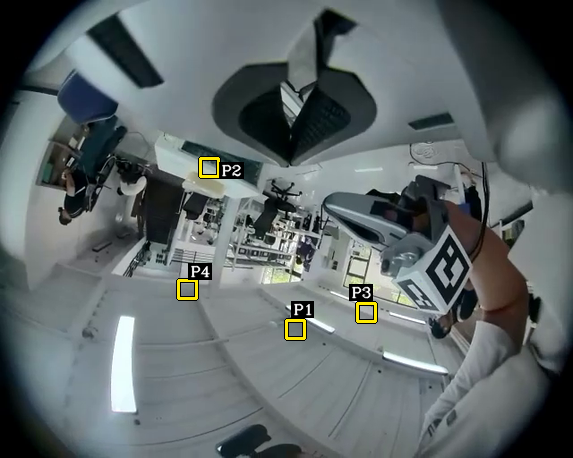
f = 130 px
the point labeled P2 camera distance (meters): 0.4
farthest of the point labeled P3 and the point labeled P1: point labeled P3
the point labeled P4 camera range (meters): 2.5
